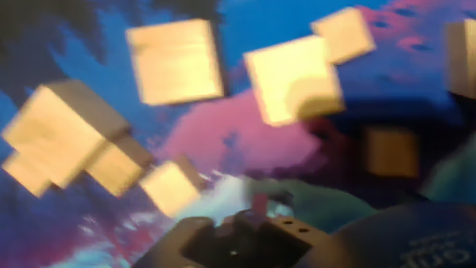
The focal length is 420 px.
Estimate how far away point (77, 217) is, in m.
0.340
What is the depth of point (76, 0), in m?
0.318
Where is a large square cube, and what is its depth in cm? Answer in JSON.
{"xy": [64, 123], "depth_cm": 28.1}
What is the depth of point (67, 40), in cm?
32.2
